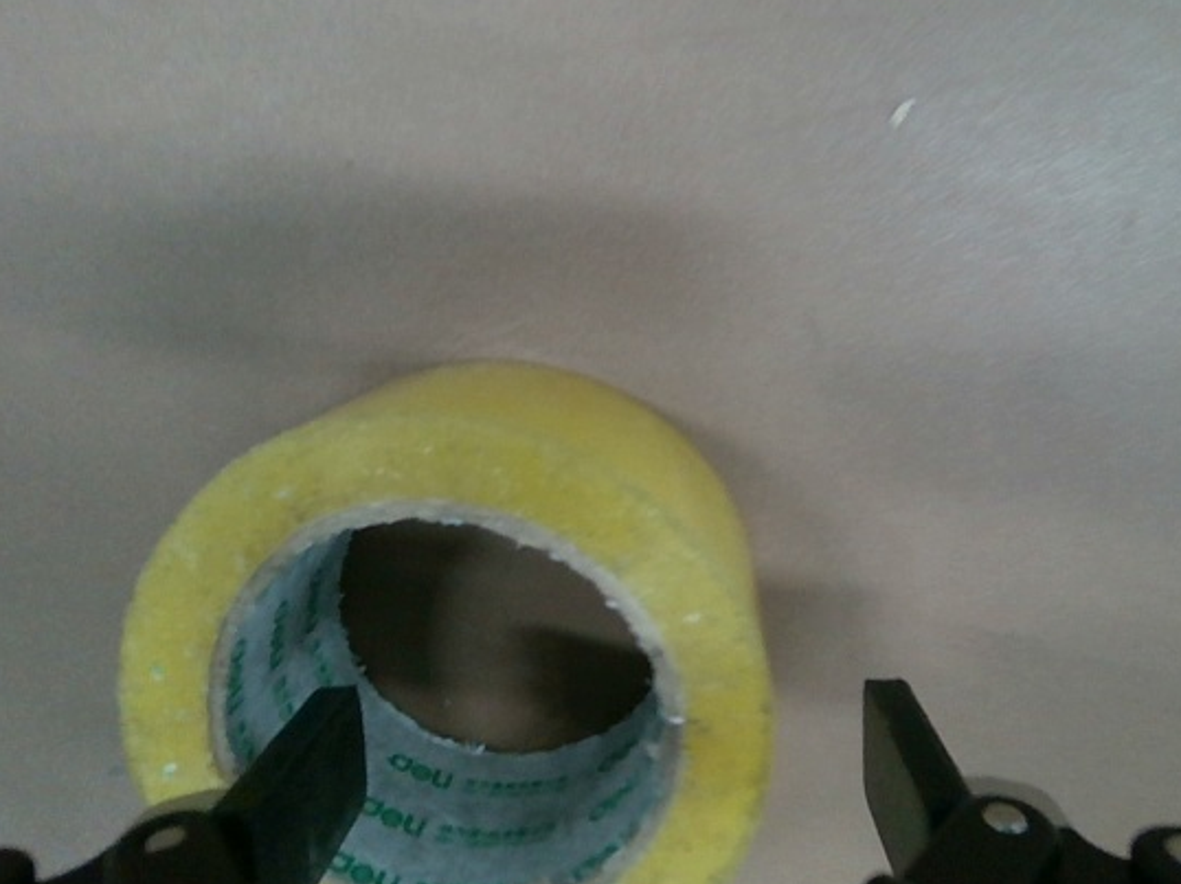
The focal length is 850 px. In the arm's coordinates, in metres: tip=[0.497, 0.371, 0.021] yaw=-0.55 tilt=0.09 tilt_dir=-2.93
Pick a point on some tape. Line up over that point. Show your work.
Tape: pixel (633, 814)
Going straight down, the gripper lands at: (623, 660)
Error right in the image ≈ 0.005 m
Error up in the image ≈ -0.011 m
Image right, in the arm's axes = (cos(yaw), sin(yaw)) = (cos(-0.55), sin(-0.55)) = (0.853, -0.523)
Image up, in the arm's axes = (-sin(yaw), cos(yaw)) = (0.523, 0.853)
Move = error right × image right + error up × image up = 0.005 × (0.853, -0.523) + (-0.011) × (0.523, 0.853) = (-0.001, -0.012) m
Target = tip + move = (0.497, 0.371) + (-0.001, -0.012) = (0.496, 0.359) m
Distance to move = √((-0.001)² + (-0.012)²) = 0.012 m
Lined up before moving (within 0.02 m)? 0.012 < 0.02, so yes
